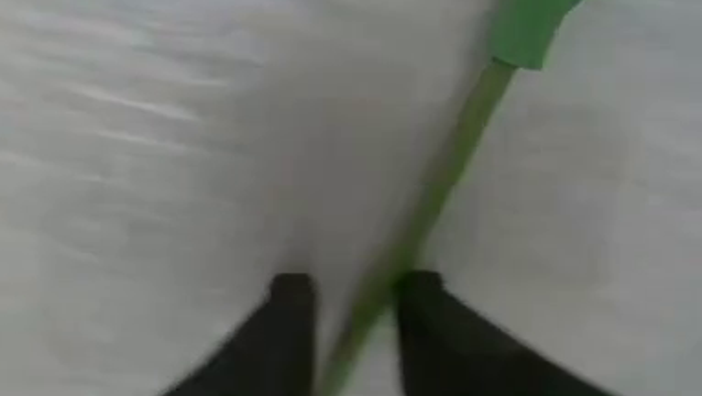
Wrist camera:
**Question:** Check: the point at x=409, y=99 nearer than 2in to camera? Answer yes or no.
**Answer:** no

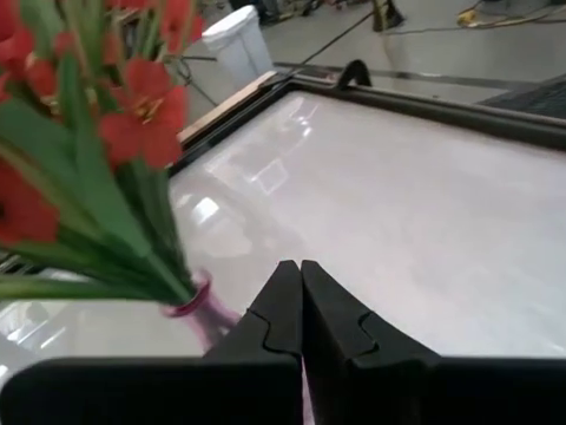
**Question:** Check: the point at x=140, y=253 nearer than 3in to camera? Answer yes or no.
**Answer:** no

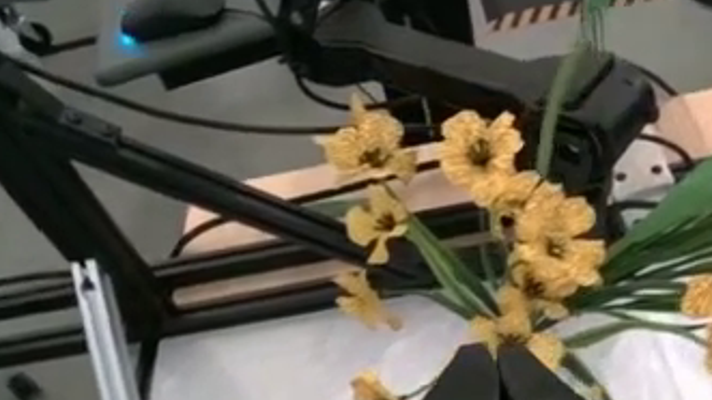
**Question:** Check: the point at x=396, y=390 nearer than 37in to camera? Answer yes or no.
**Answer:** yes

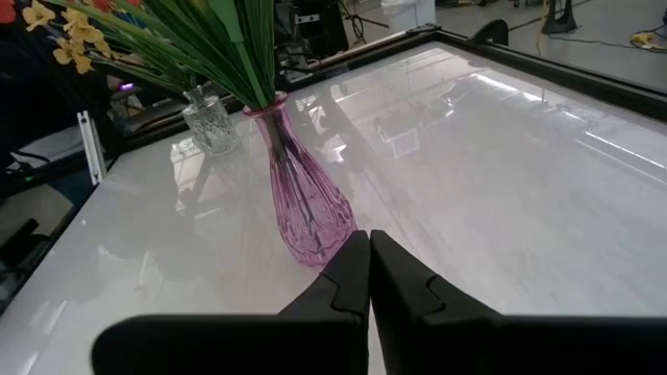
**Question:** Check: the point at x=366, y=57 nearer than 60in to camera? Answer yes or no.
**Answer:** yes

